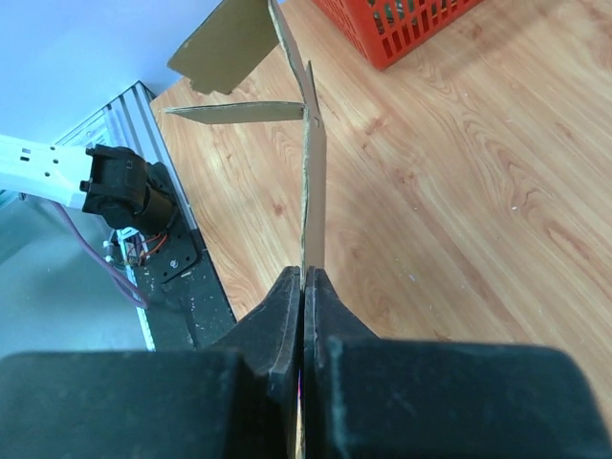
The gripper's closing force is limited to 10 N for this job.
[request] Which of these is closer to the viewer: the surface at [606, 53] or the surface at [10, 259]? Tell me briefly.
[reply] The surface at [606, 53], I think.
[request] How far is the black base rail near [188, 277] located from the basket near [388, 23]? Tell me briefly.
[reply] Around 41.9 centimeters.
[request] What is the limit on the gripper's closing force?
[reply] 10 N
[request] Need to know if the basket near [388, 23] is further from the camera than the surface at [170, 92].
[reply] no
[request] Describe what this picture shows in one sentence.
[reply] A dark gripper holds a piece of folded cardboard above a wood-grain surface, with a red plastic basket at the top and part of a robot arm on the left.
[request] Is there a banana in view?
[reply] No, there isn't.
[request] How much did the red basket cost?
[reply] The photo can't tell us what the basket cost.
